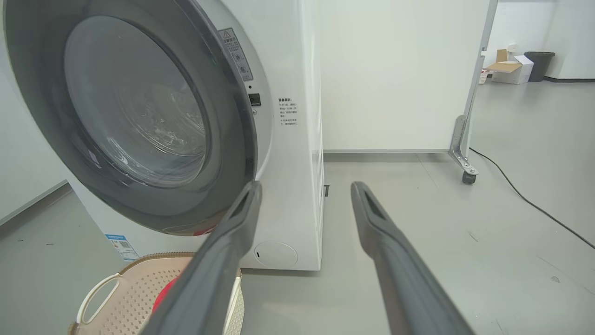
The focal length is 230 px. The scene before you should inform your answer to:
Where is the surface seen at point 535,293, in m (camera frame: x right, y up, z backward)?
(0.563, -0.255, -0.504)

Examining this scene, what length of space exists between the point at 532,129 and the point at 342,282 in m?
1.582

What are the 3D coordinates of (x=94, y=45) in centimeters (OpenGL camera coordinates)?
(-33.7, 23.2, -35.6)

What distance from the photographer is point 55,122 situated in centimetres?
42.0

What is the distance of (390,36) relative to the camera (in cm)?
79.7

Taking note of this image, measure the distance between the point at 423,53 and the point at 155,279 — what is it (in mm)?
1109

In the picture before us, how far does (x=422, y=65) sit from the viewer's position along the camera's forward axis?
0.833 meters

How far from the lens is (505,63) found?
7.720 ft

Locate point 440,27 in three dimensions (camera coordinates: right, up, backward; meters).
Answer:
(0.492, 0.548, -0.757)

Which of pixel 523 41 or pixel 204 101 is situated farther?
pixel 523 41

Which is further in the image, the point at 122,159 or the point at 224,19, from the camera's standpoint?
the point at 122,159

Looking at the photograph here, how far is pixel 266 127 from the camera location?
410 mm

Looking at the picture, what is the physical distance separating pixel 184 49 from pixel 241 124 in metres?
0.116

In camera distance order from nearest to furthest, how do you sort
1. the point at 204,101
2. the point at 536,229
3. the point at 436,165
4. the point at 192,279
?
the point at 192,279 → the point at 204,101 → the point at 536,229 → the point at 436,165

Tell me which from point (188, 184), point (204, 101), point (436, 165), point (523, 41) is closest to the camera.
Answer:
point (204, 101)

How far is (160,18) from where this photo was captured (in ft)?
0.901

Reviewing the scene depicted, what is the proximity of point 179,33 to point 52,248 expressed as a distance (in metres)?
0.987

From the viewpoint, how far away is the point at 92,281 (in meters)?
0.646

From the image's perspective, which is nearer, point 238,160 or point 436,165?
point 238,160

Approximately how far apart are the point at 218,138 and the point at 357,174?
808 mm

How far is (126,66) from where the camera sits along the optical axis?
386 millimetres

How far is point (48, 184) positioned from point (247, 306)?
1.090 meters

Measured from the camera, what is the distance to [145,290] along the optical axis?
0.532 m
